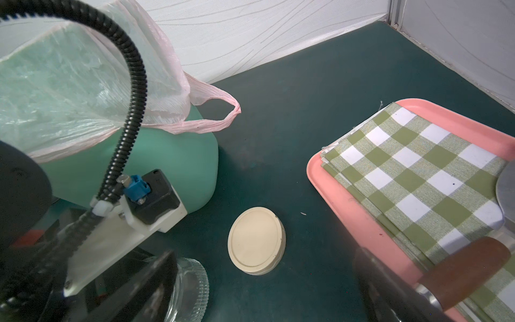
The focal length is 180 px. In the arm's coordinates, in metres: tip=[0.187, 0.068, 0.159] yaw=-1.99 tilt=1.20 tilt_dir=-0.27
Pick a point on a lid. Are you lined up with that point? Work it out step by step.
Lid: at (256, 243)
Where the gripper would land, going straight down: (310, 294)
Offset right in the picture: about -0.062 m
Offset up in the picture: about 0.052 m
Picture right, in the arm's axes = (cos(yaw), sin(yaw)) = (cos(-1.99), sin(-1.99)) = (-0.407, -0.913)
Picture up, in the arm's axes = (-sin(yaw), cos(yaw)) = (0.913, -0.407)
Move = offset right * picture right + offset up * picture up = -0.062 * (-0.407, -0.913) + 0.052 * (0.913, -0.407) = (0.073, 0.035) m
New position = tip + move = (0.187, 0.068) + (0.073, 0.035) = (0.260, 0.103) m
Distance to move = sqrt(0.073^2 + 0.035^2) = 0.081 m
Lined up (within 0.02 m)? 0.081 >= 0.02, so no
